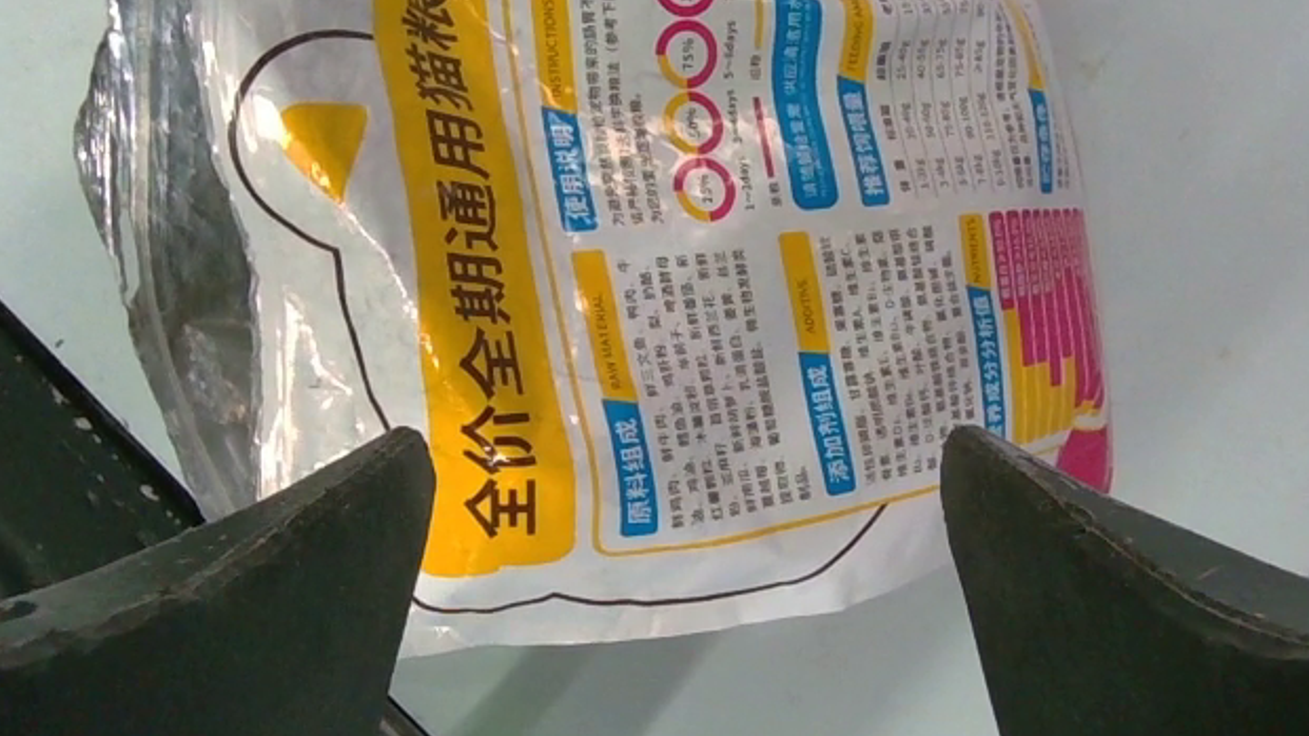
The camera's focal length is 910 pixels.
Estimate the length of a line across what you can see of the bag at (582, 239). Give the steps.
Physical span ≈ 31.4 cm
Opposite edges: (106, 239), (1084, 239)
Span in the image = 1084 - 106 = 978 px
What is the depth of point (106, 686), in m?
0.067
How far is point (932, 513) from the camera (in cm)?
26.1
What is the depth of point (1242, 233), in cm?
47.2
